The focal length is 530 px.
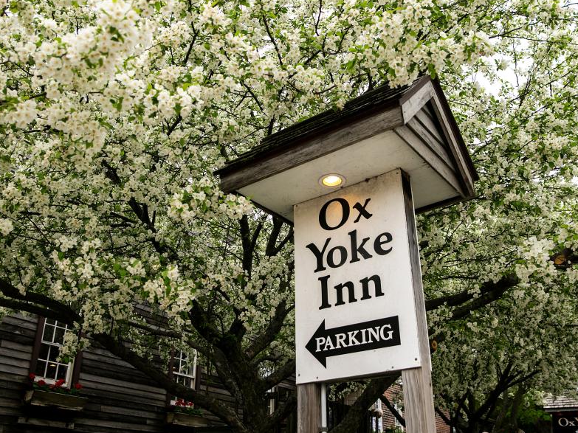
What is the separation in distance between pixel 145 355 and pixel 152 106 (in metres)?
7.97

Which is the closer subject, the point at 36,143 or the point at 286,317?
the point at 36,143

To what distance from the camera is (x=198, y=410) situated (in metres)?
12.1

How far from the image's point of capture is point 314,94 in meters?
5.54

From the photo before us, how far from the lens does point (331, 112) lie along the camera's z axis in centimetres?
477

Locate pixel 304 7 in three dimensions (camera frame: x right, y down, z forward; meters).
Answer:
(0.21, -2.78, 7.02)

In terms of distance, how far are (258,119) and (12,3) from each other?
399 cm

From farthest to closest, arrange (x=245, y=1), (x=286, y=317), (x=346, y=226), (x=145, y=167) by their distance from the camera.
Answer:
(x=286, y=317) > (x=145, y=167) > (x=245, y=1) > (x=346, y=226)

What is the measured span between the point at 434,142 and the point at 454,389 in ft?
34.6

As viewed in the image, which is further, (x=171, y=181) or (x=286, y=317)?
(x=286, y=317)

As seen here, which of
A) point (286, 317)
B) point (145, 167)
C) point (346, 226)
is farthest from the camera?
point (286, 317)

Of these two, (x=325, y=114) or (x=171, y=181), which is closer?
(x=325, y=114)

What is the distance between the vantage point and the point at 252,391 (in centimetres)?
687

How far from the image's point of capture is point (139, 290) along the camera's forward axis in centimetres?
542

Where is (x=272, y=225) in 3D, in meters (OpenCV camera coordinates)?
(-0.31, 0.16, 9.69)

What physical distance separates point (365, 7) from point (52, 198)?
4306mm

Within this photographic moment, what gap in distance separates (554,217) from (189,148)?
16.4ft

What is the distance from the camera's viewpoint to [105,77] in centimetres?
366

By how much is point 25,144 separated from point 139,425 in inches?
263

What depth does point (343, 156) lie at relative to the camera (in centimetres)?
408

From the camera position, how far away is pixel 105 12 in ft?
10.0

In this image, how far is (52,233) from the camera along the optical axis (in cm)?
682

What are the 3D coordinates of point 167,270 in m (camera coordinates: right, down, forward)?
(-1.02, 0.45, 4.44)
